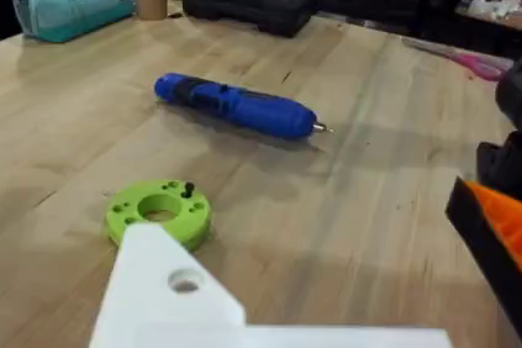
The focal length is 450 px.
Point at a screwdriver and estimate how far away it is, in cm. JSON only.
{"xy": [273, 115], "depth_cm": 50.8}
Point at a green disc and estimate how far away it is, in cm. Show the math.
Location: (154, 201)
Endpoints: (108, 209), (210, 217)
Size in pixels = √((210 − 108)² + (217 − 209)²) = 102 px
Real size ≈ 8.7 cm
Distance = focal length × real size ÷ size in pixels = 450 × 8.7 ÷ 102 = 38.4 cm
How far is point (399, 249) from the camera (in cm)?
39.6
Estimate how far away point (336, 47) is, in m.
0.783
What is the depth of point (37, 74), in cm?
60.9
